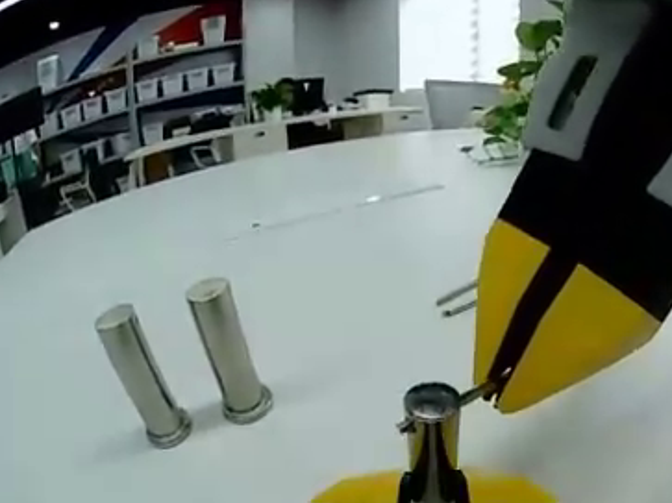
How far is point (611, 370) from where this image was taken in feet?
0.511

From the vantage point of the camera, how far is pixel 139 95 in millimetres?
4349

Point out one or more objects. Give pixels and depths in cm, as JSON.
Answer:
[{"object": "metal pin", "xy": [432, 437], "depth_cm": 8.4}]

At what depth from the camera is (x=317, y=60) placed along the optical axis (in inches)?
213.73

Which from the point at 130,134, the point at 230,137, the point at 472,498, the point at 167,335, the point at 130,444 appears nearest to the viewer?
the point at 472,498

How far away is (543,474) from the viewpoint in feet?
0.375

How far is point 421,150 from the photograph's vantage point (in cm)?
83.6

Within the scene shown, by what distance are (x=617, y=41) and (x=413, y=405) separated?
0.360ft

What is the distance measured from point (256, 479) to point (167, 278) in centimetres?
24.5

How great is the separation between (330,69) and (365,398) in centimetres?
606.9

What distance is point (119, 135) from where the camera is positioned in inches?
172.65

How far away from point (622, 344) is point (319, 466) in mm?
121

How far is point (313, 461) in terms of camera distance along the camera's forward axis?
142 millimetres

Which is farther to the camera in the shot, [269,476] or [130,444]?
[130,444]

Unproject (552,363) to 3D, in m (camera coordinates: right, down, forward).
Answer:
(0.049, 0.025, 0.078)

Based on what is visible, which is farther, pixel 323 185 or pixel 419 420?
pixel 323 185

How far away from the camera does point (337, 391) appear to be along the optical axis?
0.179 metres

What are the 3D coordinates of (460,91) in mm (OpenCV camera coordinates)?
(527, -746, 1625)
